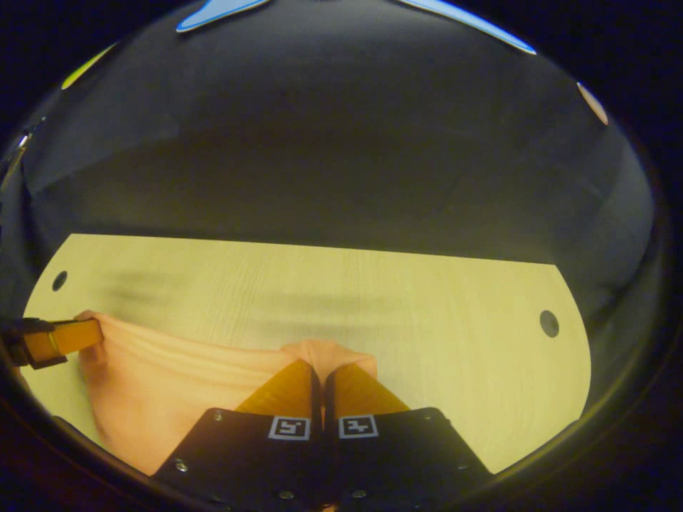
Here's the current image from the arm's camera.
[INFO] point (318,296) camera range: 28.3 centimetres
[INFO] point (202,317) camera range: 23.7 centimetres
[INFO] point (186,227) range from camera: 31.2 centimetres
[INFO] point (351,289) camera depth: 29.6 centimetres
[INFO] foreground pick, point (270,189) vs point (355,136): Point (355,136)
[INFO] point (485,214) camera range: 27.4 centimetres
